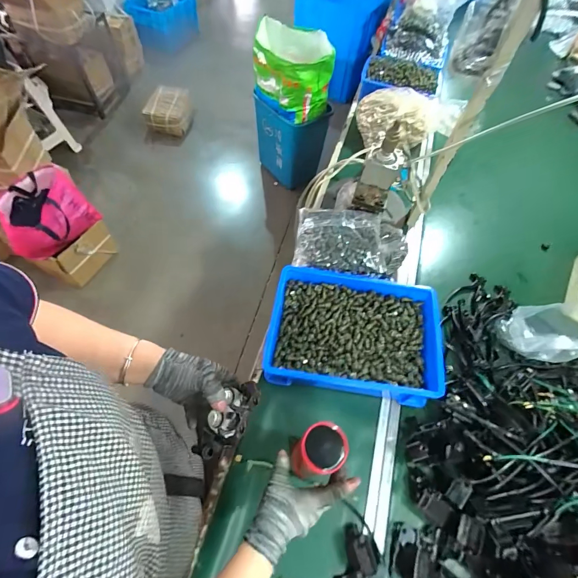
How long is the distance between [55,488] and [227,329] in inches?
57.52

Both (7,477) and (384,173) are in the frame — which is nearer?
(7,477)

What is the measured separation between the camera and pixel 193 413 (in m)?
0.446

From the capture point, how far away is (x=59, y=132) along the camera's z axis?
208.0cm

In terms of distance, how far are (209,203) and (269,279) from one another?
2.364 ft

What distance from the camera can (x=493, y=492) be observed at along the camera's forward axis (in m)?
0.553

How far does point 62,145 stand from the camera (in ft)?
7.012

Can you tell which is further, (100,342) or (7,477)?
(100,342)

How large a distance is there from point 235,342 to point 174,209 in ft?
3.115

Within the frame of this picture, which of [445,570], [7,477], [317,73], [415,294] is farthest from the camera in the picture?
[317,73]

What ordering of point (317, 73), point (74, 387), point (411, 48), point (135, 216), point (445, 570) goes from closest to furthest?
1. point (74, 387)
2. point (445, 570)
3. point (411, 48)
4. point (317, 73)
5. point (135, 216)

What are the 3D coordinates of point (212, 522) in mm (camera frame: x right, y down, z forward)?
(-134, 410, 569)

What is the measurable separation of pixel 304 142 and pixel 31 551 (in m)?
1.804

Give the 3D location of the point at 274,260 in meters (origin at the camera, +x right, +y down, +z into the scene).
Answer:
(-0.081, -0.161, 1.805)

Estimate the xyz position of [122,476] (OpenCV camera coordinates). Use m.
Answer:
(-0.129, 0.145, 0.251)

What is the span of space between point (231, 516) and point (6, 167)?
154.4 cm

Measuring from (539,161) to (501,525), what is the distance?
140.4 cm

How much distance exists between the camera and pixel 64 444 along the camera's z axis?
21.7 centimetres

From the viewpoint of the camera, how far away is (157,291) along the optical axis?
1694mm

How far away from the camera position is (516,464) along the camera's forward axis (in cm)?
54.9

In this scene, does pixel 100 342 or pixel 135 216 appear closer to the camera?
pixel 100 342

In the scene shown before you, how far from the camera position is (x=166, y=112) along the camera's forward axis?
2.134 metres

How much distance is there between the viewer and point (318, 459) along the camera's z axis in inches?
17.34
